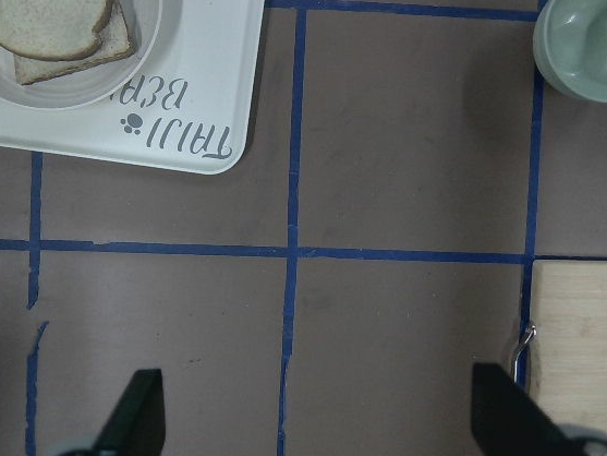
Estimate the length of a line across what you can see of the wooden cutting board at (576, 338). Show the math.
Physical span: about 15.7 cm
Edge pixels: (576, 262), (576, 423)
Span in pixels = 423 - 262 = 161 px
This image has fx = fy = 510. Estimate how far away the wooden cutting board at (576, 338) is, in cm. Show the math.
Distance from the camera = focal length * physical span / span in pixels = 510 * 15.7 / 161 = 49.7 cm
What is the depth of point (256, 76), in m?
0.479
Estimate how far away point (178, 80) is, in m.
0.475
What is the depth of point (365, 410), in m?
0.497
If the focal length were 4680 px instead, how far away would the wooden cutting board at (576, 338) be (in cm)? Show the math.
Distance from the camera = focal length * physical span / span in pixels = 4680 * 15.7 / 161 = 456.4 cm
